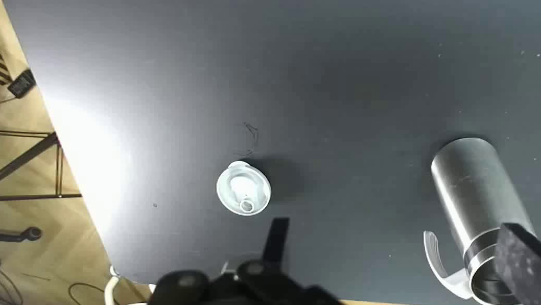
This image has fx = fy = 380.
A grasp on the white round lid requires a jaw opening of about 0.09 m.
